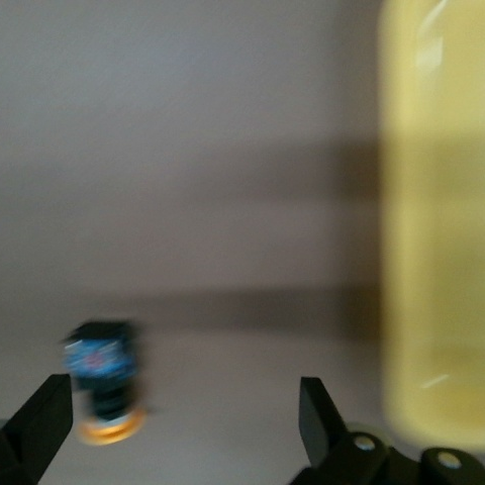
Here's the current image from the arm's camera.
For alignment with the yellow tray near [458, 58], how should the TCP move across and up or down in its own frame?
right 13.0 centimeters; up 14.7 centimeters
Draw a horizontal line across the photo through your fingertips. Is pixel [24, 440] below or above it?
below
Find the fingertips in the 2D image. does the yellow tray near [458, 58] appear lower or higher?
higher
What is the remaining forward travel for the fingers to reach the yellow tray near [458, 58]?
4.1 centimeters
